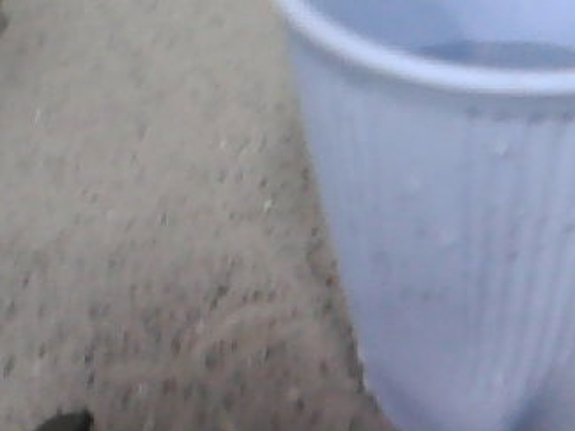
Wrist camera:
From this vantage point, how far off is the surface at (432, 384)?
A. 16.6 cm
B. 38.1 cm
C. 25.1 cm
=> A. 16.6 cm
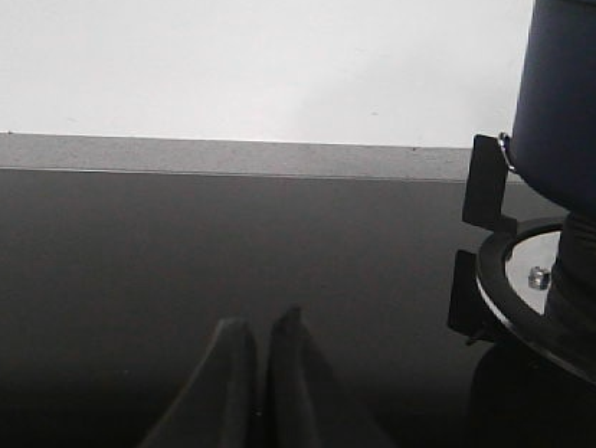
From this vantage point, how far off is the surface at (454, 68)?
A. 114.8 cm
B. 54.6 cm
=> B. 54.6 cm
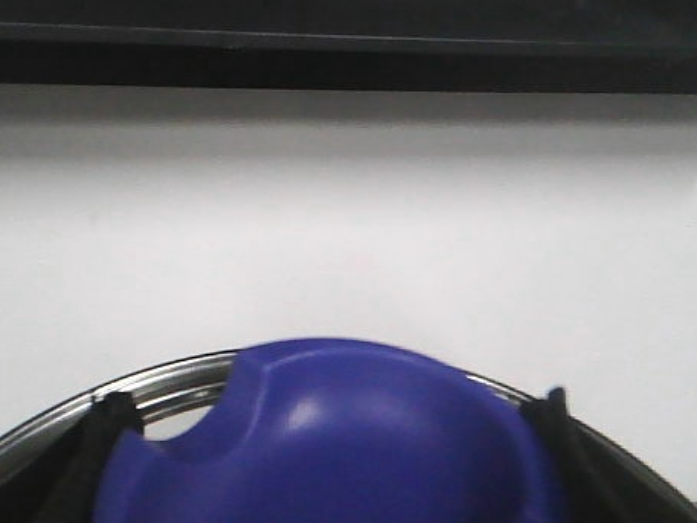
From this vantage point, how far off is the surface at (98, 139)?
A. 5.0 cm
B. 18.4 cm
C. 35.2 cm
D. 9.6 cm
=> C. 35.2 cm
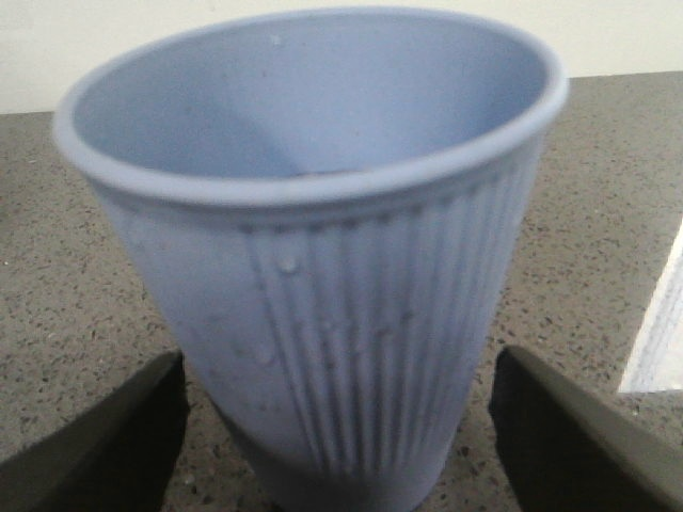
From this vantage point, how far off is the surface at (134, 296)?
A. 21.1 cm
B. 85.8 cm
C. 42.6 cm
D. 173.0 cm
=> A. 21.1 cm
